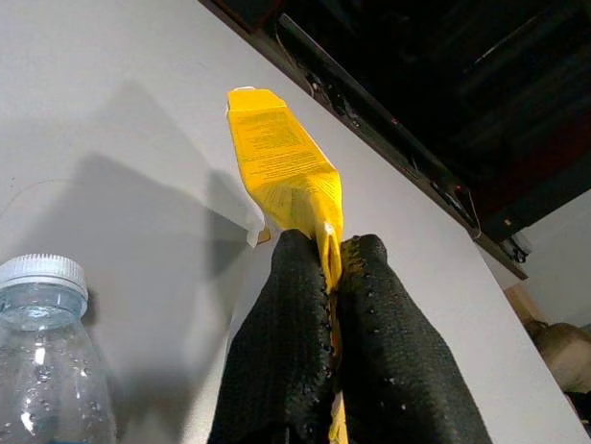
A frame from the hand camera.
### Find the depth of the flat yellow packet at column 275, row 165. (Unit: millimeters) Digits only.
145

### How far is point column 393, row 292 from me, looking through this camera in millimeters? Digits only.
70

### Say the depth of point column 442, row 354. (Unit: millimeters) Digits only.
63

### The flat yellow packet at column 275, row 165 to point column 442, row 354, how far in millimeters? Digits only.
97

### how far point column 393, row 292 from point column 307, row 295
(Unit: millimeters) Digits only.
16

